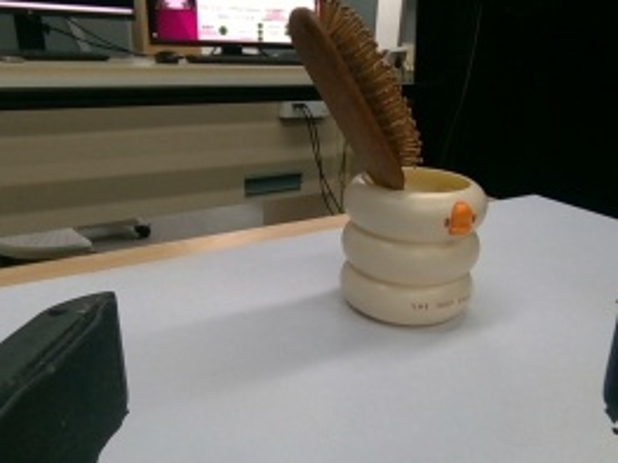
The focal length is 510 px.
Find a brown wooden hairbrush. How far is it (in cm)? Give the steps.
Pixel: (353, 78)
Edges: (331, 109), (394, 72)
Span in the image = √((394 - 331)² + (109 - 72)²) = 73 px
Physical span ≈ 4.3 cm
Depth = focal length · physical span / span in the image = 510 · 4.3 / 73 = 30.0 cm
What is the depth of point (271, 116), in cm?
158.5
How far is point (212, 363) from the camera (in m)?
0.322
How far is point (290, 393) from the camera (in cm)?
29.6
